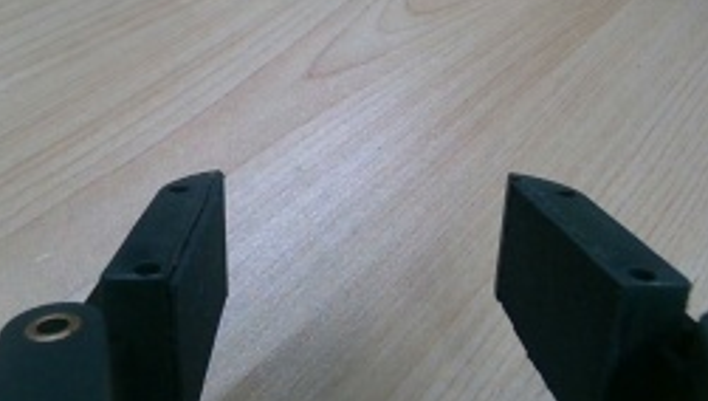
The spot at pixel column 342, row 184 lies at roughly 15.3 cm from the camera.
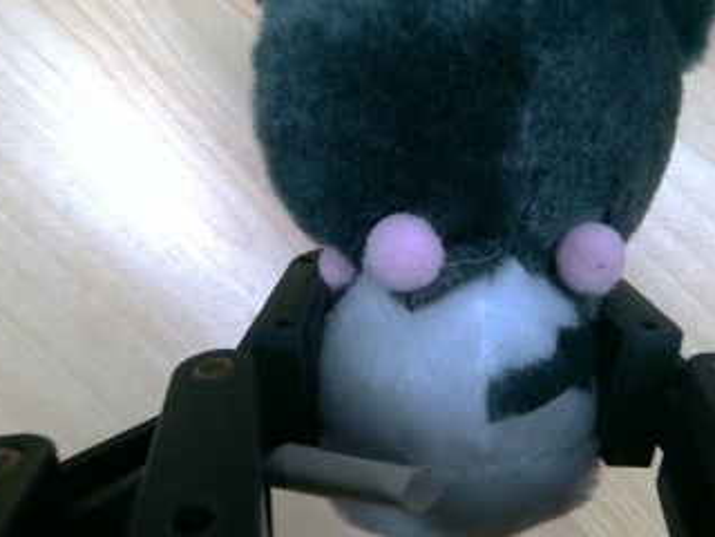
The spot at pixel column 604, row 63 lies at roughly 6.3 cm from the camera.
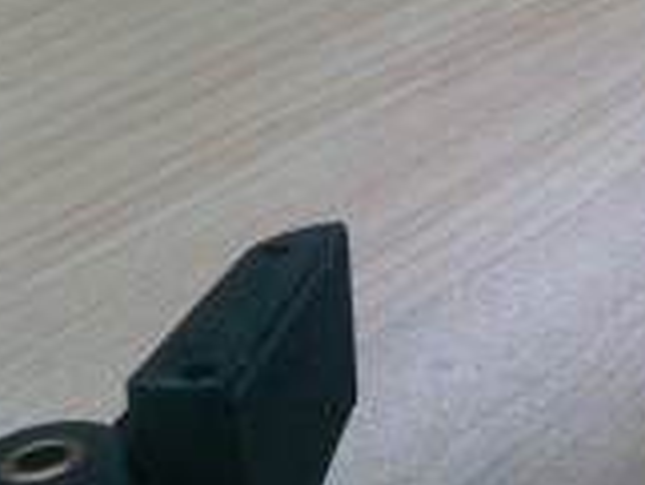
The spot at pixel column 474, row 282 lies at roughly 14.4 cm from the camera.
